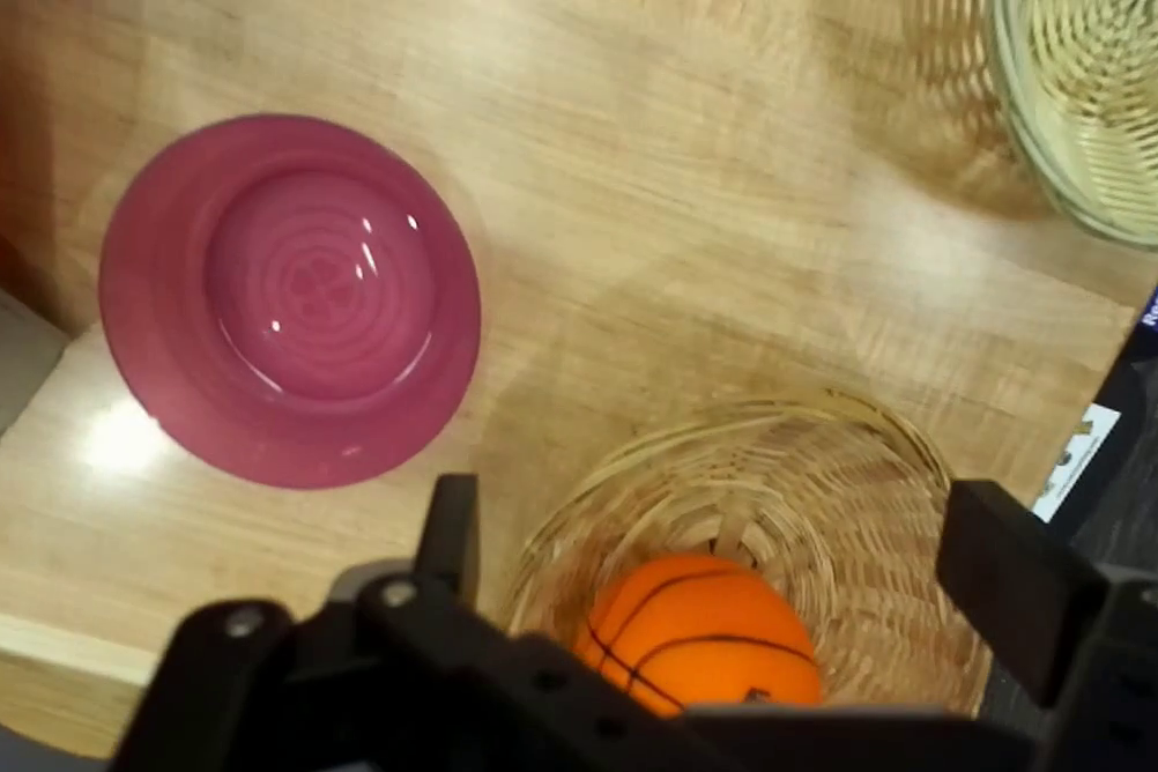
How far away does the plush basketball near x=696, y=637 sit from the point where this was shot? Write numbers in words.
Twenty-eight centimetres.
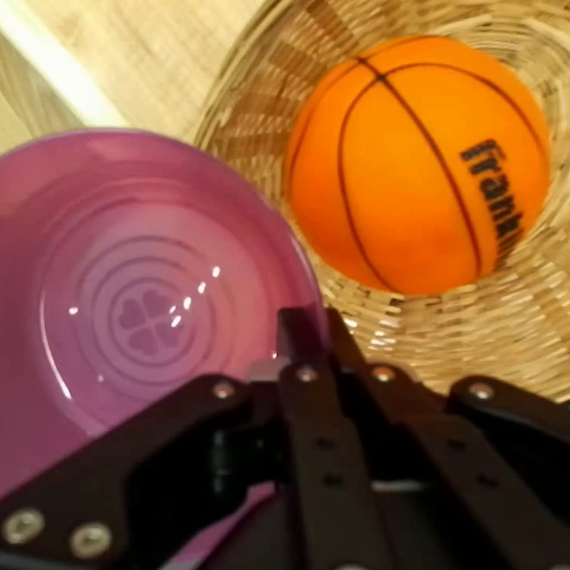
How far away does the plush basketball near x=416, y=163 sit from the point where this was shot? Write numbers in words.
Seventeen centimetres.
